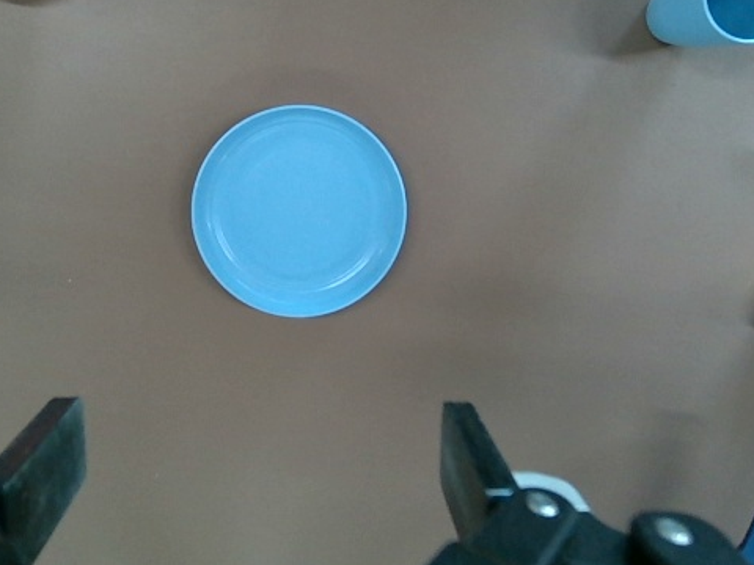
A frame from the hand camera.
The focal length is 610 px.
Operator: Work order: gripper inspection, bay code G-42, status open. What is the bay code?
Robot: The bay code is G-42.
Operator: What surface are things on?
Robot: Things are on a plain brown surface.
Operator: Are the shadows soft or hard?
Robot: Soft
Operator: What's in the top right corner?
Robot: A blue cup, partly in view
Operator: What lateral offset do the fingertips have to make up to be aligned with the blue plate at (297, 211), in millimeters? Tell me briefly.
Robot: Just about 4 millimeters to the right.
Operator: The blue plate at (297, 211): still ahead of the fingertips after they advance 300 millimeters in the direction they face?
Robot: Yes
